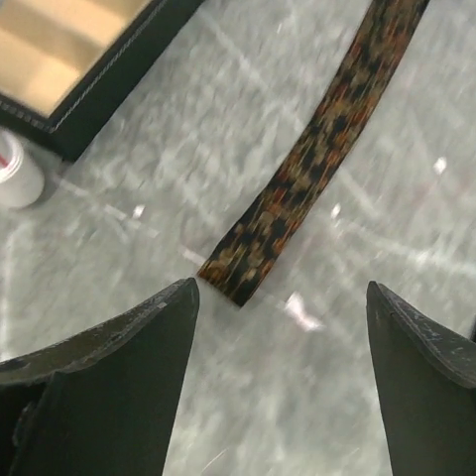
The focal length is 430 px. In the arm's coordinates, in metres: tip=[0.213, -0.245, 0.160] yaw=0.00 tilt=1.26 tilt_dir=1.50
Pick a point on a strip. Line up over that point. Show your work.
Strip: at (239, 263)
Where the gripper would land: (244, 343)
Gap right in the image: about -0.008 m
Gap up in the image: about 0.044 m
Image right, in the arm's axes = (cos(yaw), sin(yaw)) = (cos(0.00), sin(0.00)) = (1.000, 0.000)
Image up, in the arm's axes = (-sin(yaw), cos(yaw)) = (0.000, 1.000)
Move = gap right * image right + gap up * image up = -0.008 * (1.000, 0.000) + 0.044 * (0.000, 1.000) = (-0.008, 0.044) m
Goal = tip + move = (0.213, -0.245) + (-0.008, 0.044) = (0.205, -0.201) m
Distance to move = sqrt((-0.008)^2 + 0.044^2) = 0.045 m
Lined up before moving (within 0.02 m)? 0.045 >= 0.02, so no
